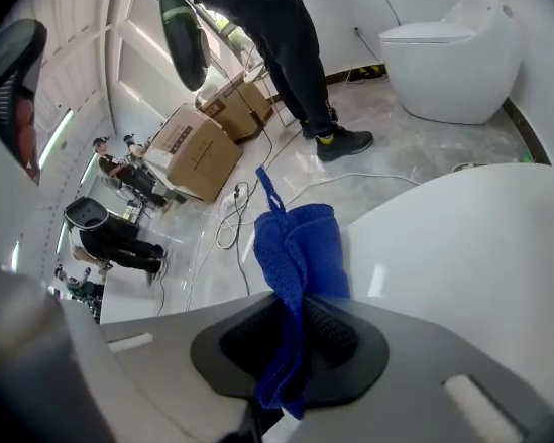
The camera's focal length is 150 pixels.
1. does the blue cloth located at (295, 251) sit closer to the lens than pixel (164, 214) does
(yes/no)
yes
